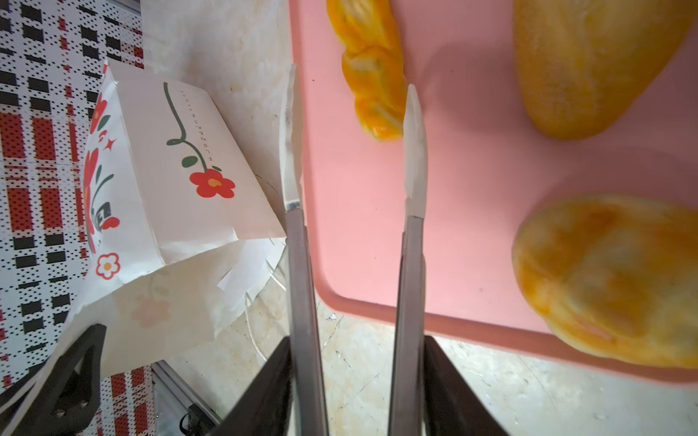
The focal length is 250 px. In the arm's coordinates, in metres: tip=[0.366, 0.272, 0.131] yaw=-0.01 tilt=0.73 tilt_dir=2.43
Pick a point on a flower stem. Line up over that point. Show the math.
Flower stem: pixel (176, 117)
Going straight down, the gripper lands at: (350, 353)
Error right in the image ~ -0.257 m
Error up in the image ~ 0.147 m
Image right, in the arm's axes = (cos(yaw), sin(yaw)) = (cos(-0.01), sin(-0.01)) = (1.000, -0.010)
Image up, in the arm's axes = (-sin(yaw), cos(yaw)) = (0.010, 1.000)
Move = error right * image right + error up * image up = -0.257 * (1.000, -0.010) + 0.147 * (0.010, 1.000) = (-0.256, 0.150) m
New position = tip + move = (0.366, 0.272) + (-0.256, 0.150) = (0.110, 0.422) m
Distance to move = sqrt((-0.256)**2 + 0.150**2) = 0.297 m
Lined up to begin with (within 0.02 m)? 0.297 >= 0.02, so no
